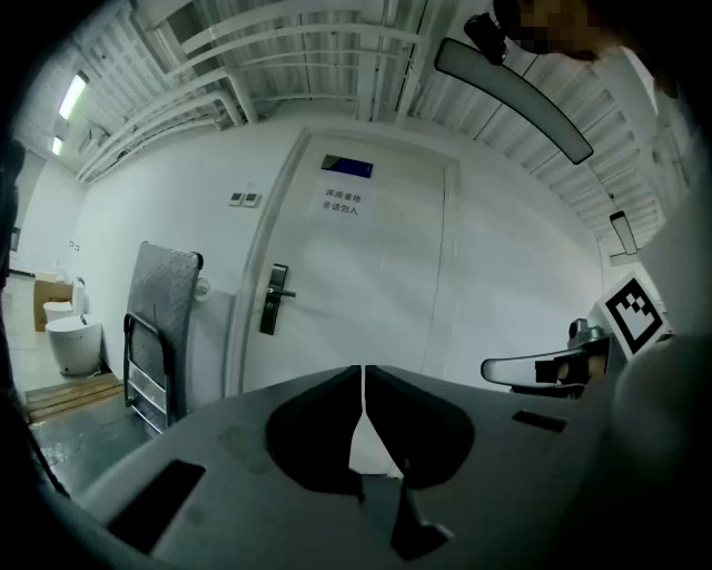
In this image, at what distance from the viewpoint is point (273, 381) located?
671 mm

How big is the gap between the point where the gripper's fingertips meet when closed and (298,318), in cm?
67.6

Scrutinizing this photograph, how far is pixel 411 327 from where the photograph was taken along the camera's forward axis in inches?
29.65

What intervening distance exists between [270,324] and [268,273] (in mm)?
236

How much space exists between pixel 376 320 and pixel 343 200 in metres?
0.60

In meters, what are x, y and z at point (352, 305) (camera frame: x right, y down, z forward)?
(-0.029, 0.103, 0.743)

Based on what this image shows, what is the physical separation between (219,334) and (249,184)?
2.776 feet

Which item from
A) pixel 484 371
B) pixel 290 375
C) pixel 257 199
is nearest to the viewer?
pixel 484 371

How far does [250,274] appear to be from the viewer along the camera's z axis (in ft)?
2.38

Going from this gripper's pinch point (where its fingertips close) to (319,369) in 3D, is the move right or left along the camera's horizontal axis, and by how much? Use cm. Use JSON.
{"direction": "left", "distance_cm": 18.2}

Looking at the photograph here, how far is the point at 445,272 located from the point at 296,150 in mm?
1086

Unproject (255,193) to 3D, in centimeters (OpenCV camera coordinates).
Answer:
(-57.6, -50.0, 78.7)

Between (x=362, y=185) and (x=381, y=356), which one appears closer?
(x=381, y=356)

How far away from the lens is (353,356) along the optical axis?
0.71 metres

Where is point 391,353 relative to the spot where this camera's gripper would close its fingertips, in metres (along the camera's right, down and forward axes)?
(0.141, 0.273, 0.622)

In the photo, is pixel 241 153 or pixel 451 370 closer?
pixel 451 370

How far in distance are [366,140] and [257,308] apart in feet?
3.72

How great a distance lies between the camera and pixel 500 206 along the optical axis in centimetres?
86.9

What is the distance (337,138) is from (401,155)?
15.85 inches

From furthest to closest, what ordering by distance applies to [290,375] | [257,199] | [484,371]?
[257,199] > [290,375] > [484,371]

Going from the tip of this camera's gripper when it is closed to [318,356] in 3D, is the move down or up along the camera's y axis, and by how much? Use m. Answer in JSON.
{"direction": "down", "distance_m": 0.278}

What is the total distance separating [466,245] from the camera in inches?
32.27

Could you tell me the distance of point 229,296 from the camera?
0.72m

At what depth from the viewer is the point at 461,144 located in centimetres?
92.1

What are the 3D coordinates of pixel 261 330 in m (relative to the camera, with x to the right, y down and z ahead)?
(-0.442, 0.217, 0.692)

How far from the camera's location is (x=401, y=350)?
0.74m
